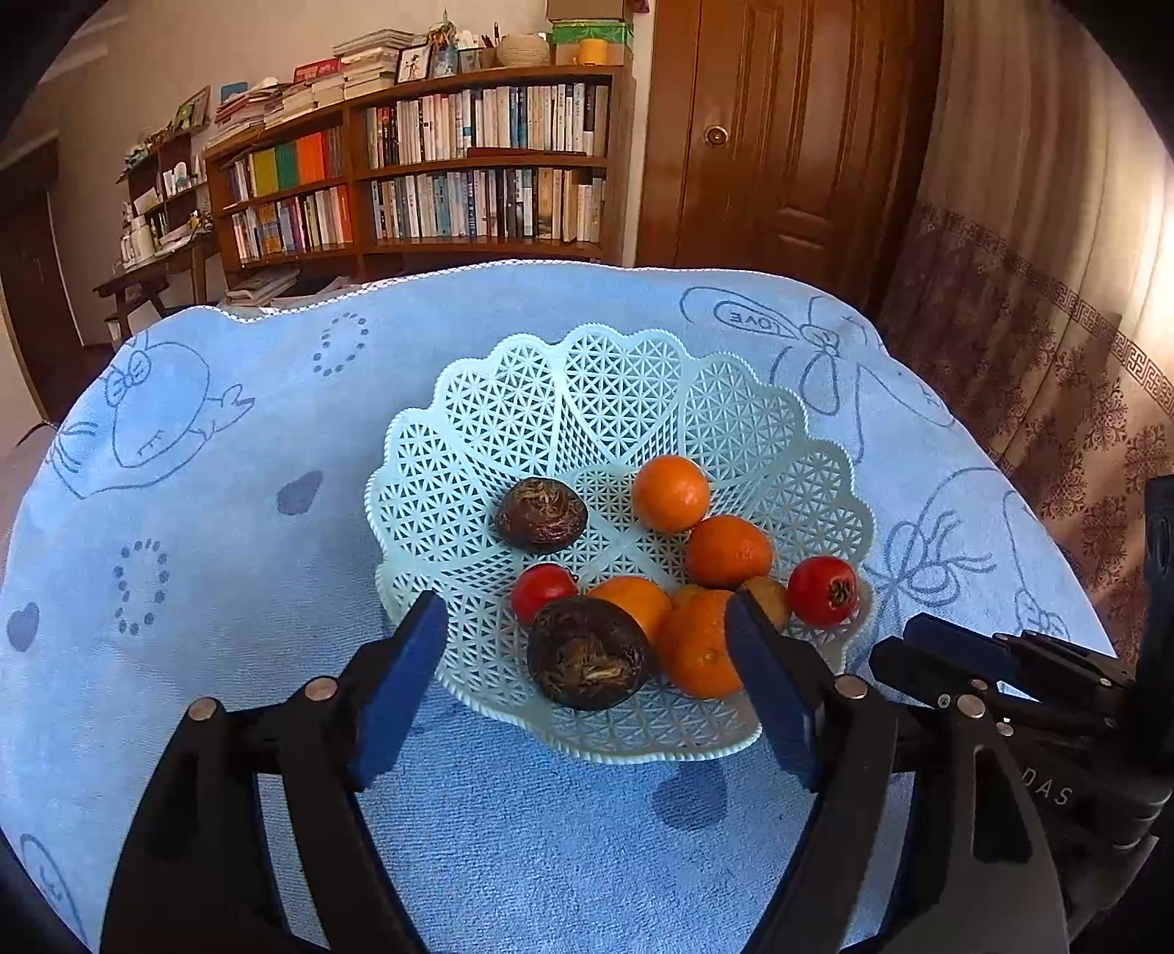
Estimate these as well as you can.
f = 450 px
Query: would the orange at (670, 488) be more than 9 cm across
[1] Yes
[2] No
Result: [2] No
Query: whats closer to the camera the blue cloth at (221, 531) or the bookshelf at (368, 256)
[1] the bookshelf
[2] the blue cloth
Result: [2] the blue cloth
